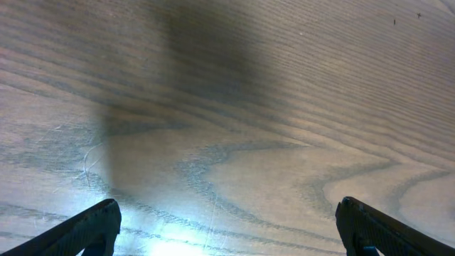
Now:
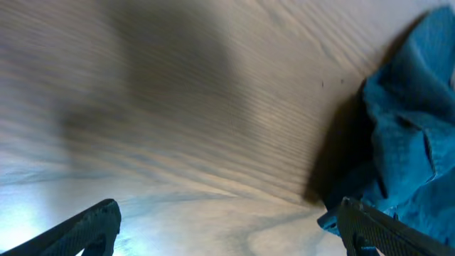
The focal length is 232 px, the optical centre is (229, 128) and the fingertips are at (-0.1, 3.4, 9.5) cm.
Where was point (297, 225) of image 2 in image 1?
[375, 177]
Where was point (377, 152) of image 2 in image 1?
out of view
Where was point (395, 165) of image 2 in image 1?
out of view
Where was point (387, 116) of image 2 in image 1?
out of view
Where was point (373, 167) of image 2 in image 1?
out of view
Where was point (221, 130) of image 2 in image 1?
[288, 79]
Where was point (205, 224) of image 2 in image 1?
[280, 172]
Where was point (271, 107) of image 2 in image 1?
[338, 52]
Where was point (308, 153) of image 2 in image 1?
[383, 100]
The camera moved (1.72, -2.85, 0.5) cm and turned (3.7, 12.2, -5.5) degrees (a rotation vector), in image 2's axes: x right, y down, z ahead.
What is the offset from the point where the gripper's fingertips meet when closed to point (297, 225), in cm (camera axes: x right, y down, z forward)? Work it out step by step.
In image 1: (375, 177)
Lens distortion: small
Without the rotation = (375, 177) rotated by (-3.7, -12.2, 5.5) degrees = (310, 198)
Disparity in y = 198 - 225 = -27 px
Pixels from centre = 198 - 128 = 70 px
Depth = (focal length * move down - pixels from centre * move ahead) / disparity = (232 * (-2.85) - 70 * 0.5) / (-27) = (-661.2 - 35) / (-27) = -696.2 / (-27) = 25.8 cm
Right of the camera ~ 7.7 cm
Down from the camera ~ 10.9 cm
From the fingertips = (right, down, depth) - fingertips = (7.7, 10.9, 25.8) - (-0.1, 3.4, 9.5) = (7.8, 7.5, 16.3) cm
Between the fingers? no
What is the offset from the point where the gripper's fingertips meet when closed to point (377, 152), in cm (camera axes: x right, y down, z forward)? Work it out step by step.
In image 1: out of view, so can't triangulate
Estimated depth ~ 22.7 cm
Right of the camera ~ 14.7 cm
Down from the camera ~ 2.4 cm
From the fingertips = (right, down, depth) - fingertips = (14.7, 2.4, 22.7) - (-0.1, 3.4, 9.5) = (14.8, -1.0, 13.2) cm
Between the fingers? no
